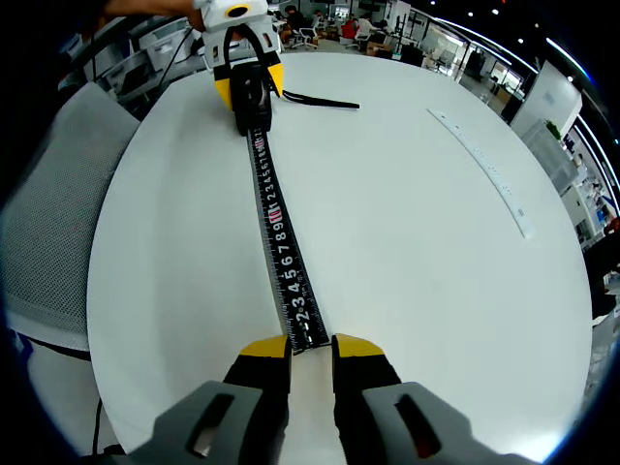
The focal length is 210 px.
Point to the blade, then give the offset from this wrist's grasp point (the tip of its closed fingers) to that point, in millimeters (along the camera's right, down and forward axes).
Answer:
(282,252), offset (-26, -53, 19)

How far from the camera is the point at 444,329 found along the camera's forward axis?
0.430ft

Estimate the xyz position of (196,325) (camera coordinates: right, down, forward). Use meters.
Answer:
(-0.087, 0.063, 0.125)

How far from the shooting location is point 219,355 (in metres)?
0.117

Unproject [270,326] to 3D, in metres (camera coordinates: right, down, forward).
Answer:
(-0.029, 0.060, 0.130)

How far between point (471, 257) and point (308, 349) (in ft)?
0.576

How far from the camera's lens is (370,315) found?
13.7 centimetres

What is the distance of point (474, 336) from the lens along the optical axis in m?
0.127

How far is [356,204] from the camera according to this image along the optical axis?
17.8 centimetres

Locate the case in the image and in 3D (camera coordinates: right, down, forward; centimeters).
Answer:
(250, 97), at (-6.8, -15.4, 17.5)

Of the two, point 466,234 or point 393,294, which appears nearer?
point 393,294

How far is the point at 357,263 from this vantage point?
0.154m

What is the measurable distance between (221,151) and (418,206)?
0.222 m

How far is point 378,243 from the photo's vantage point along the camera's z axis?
162 mm

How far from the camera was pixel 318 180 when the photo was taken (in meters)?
0.187

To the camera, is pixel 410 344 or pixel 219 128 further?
pixel 219 128

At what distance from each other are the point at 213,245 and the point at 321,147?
150 mm

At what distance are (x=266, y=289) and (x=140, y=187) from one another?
209 mm

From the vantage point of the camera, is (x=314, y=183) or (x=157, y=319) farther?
(x=314, y=183)
